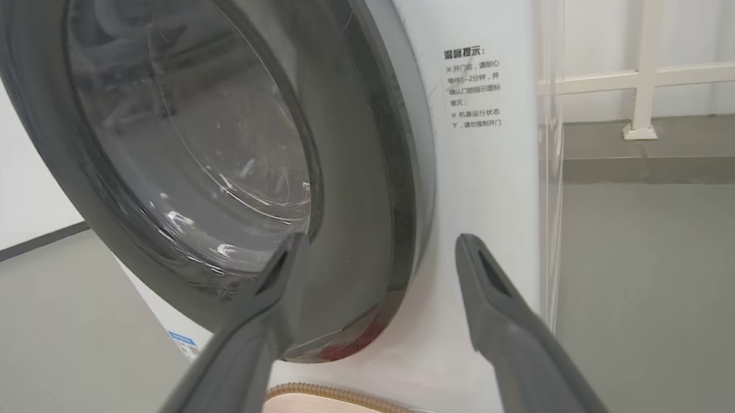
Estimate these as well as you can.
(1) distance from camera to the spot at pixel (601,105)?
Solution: approximately 100.6 centimetres
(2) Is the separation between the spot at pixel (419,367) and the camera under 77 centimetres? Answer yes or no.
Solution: yes
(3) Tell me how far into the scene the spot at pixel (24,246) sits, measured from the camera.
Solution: approximately 130.7 centimetres
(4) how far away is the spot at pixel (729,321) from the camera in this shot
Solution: approximately 57.4 centimetres
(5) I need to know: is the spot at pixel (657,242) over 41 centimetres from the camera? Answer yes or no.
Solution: yes
